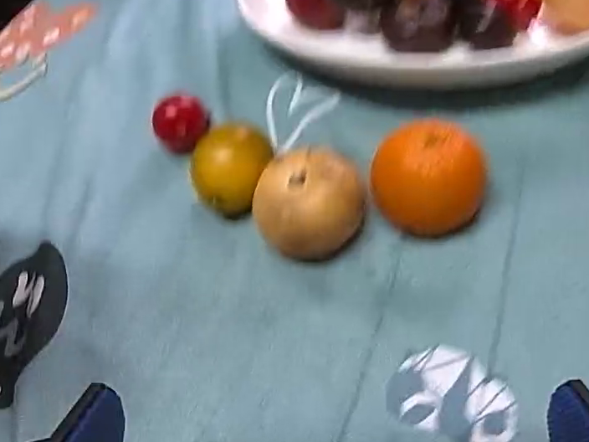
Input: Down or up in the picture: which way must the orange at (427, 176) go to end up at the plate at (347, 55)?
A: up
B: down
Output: A
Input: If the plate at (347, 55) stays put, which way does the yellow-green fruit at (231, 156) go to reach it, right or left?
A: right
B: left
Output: A
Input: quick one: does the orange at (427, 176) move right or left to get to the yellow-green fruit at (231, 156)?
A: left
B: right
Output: A
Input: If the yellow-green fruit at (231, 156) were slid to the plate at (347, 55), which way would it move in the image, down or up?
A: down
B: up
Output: B
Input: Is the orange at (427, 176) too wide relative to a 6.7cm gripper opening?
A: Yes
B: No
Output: B
